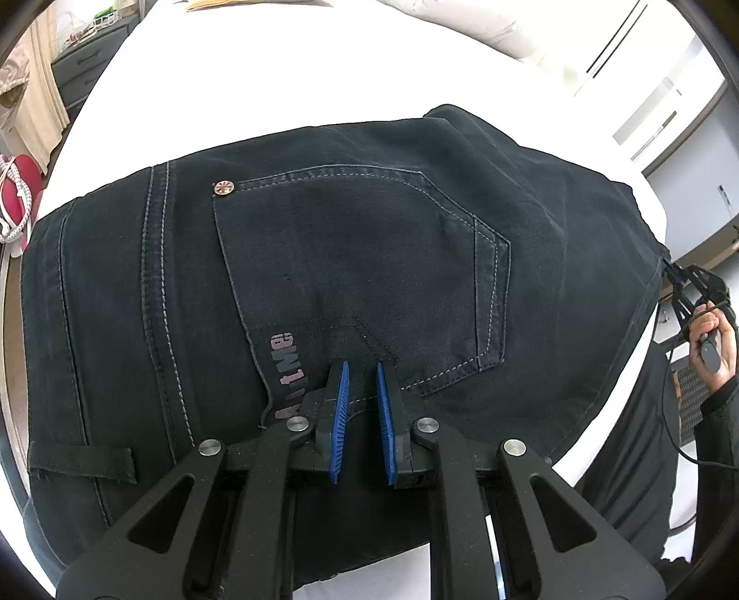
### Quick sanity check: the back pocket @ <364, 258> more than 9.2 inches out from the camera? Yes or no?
No.

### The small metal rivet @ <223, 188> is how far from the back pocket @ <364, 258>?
It comes to 3.1 inches.

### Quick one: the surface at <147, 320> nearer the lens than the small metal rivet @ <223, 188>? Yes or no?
Yes.

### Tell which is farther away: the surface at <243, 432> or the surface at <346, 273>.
My answer is the surface at <346, 273>.

